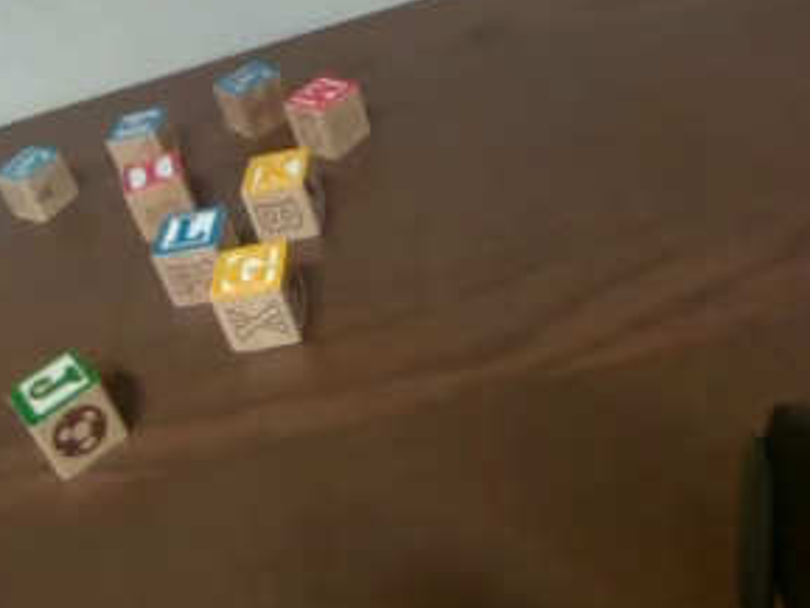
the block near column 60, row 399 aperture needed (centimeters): 3
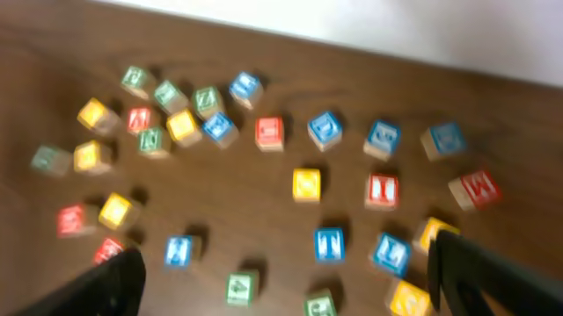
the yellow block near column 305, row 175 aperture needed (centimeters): 3
